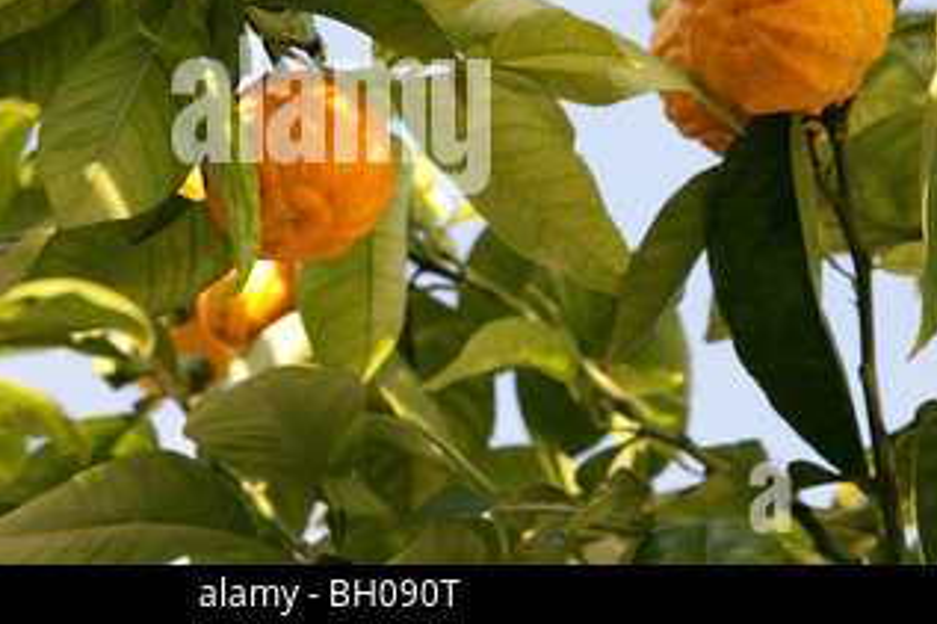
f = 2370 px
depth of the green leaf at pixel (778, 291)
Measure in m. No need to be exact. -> 0.69
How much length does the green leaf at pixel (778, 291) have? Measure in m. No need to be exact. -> 0.10
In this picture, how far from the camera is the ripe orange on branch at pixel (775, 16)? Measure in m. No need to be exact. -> 0.69
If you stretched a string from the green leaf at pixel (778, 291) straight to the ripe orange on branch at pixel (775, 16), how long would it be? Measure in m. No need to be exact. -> 0.08
